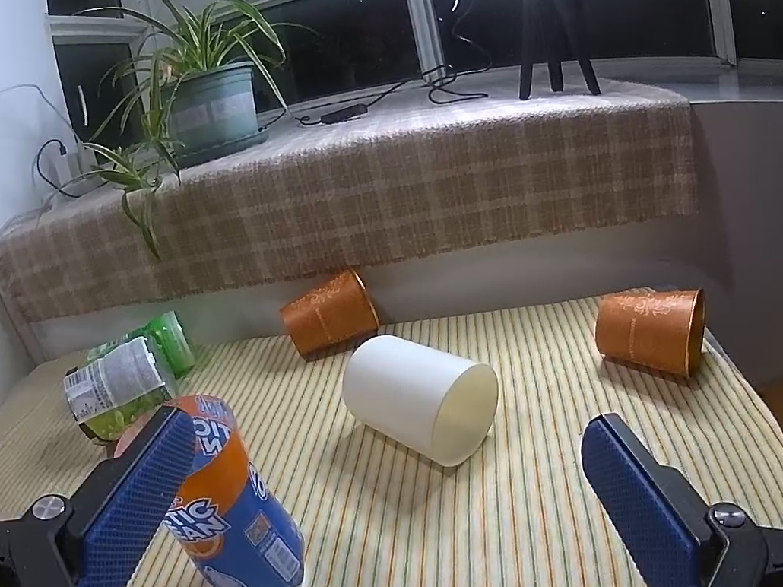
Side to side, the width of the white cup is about 6.9 centimeters.
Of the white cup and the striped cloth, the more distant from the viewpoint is the white cup.
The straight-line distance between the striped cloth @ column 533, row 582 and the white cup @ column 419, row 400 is 13.3 centimeters.
